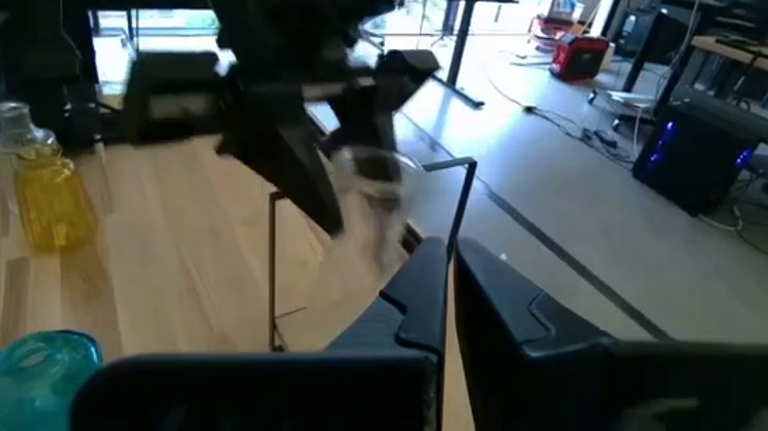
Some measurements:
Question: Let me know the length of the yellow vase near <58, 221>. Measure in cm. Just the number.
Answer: 11.2

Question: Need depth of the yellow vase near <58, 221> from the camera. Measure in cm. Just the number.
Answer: 47.4

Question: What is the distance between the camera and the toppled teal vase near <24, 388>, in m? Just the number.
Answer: 0.284

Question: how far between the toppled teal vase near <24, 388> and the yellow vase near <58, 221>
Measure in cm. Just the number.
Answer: 24.5

